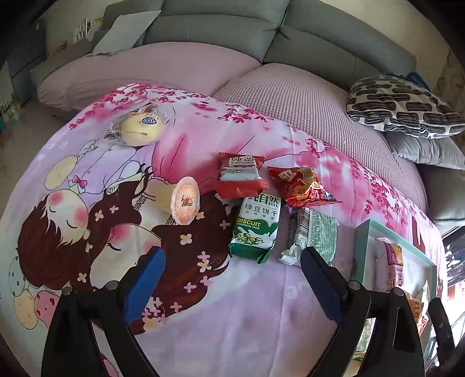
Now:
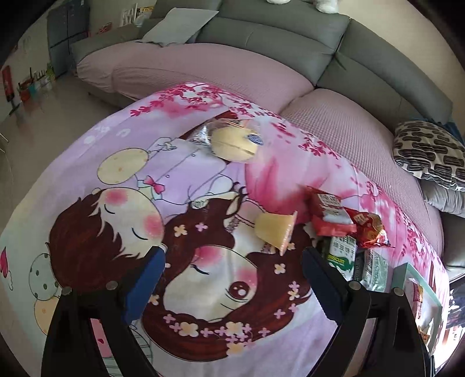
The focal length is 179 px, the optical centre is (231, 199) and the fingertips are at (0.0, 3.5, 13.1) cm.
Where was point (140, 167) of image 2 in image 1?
[71, 170]
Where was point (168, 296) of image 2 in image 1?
[93, 274]
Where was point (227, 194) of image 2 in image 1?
[135, 176]
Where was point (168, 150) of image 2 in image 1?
[91, 151]
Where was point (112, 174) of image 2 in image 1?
[54, 181]
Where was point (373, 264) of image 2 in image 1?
[311, 225]
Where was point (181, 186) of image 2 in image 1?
[98, 177]
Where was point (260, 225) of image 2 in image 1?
[158, 198]
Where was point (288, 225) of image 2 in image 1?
[174, 193]
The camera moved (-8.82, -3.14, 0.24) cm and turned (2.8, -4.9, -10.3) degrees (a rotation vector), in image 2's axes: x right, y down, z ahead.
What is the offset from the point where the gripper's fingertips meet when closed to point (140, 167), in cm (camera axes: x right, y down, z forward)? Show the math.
In image 1: (71, 170)
Lens distortion: too large to triangulate
Depth by eye: about 18.8 cm
Right of the camera: about -10.7 cm
Down from the camera: about -3.8 cm
Offset = (right, down, depth) - fingertips = (-10.7, -3.8, 18.8) - (0.0, 3.5, 13.1) = (-10.7, -7.3, 5.7) cm
Between the fingers? no
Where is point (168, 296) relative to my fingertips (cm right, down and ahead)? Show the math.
In image 1: (93, 274)
Lens distortion: too large to triangulate
Depth by eye: about 14.0 cm
Right of the camera: about -5.9 cm
Down from the camera: about 9.0 cm
Offset = (right, down, depth) - fingertips = (-5.9, 9.0, 14.0) - (0.0, 3.5, 13.1) = (-5.9, 5.5, 0.9) cm
Between the fingers? no
